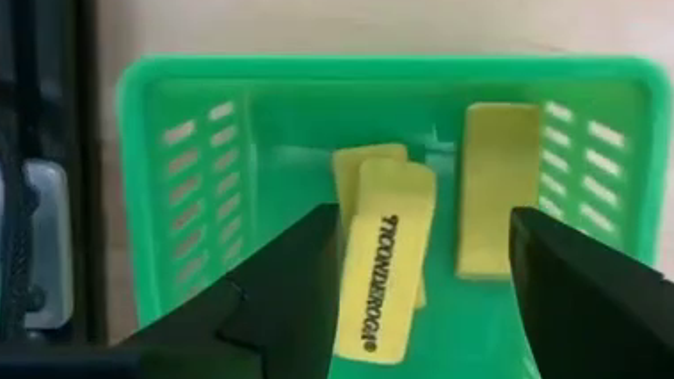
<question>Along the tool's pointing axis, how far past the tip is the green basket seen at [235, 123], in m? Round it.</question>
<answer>I'd say 0.06 m.</answer>
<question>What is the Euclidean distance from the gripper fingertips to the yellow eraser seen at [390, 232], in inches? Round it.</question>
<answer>2 in away.</answer>
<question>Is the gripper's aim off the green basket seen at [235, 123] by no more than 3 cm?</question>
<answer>no</answer>
